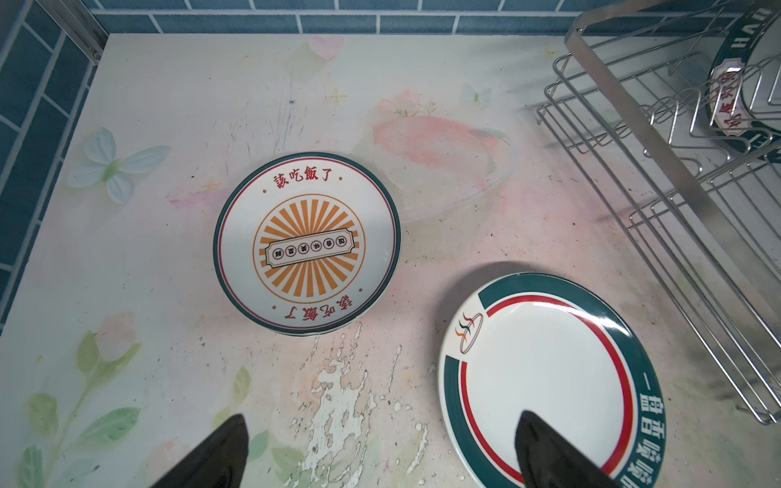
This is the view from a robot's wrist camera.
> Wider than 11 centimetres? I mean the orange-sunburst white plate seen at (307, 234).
yes
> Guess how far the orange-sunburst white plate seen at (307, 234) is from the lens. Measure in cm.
28.2 centimetres or so.
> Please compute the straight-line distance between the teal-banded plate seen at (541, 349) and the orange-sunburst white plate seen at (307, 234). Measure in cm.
Around 26.5 centimetres, point to point.
